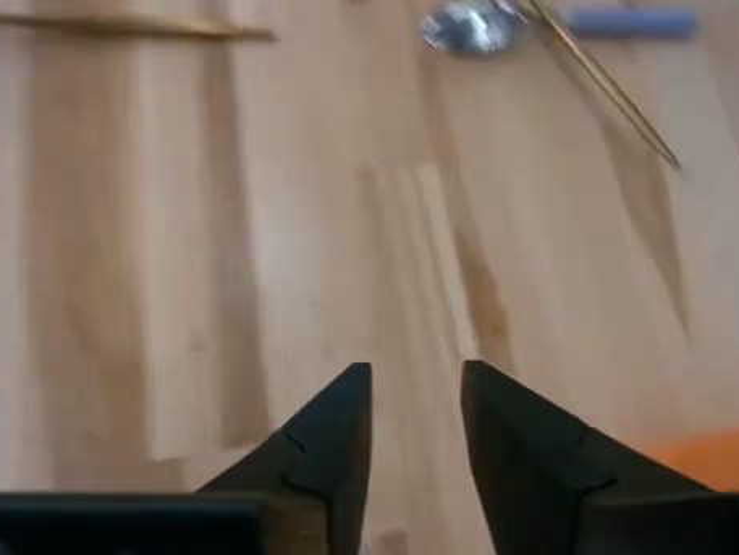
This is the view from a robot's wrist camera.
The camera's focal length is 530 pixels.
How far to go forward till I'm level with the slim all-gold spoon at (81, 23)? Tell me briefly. About 6.0 inches along the axis.
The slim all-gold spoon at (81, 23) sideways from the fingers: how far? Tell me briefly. Approximately 5.4 inches left.
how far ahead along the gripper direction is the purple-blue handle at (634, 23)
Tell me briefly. Roughly 8.5 inches ahead of the tips.
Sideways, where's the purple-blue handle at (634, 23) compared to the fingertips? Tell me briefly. For the purple-blue handle at (634, 23): 5.1 inches right.
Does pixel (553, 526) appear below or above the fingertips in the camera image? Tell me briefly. In the camera image, pixel (553, 526) is below the fingertips.
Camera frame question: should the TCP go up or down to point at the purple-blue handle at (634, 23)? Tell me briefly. In the picture, up.
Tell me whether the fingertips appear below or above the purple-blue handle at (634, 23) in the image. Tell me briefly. The fingertips appear below the purple-blue handle at (634, 23) in the image.
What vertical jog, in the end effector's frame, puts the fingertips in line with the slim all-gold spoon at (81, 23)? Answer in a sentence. That's 3.5 inches up, gripper frame.
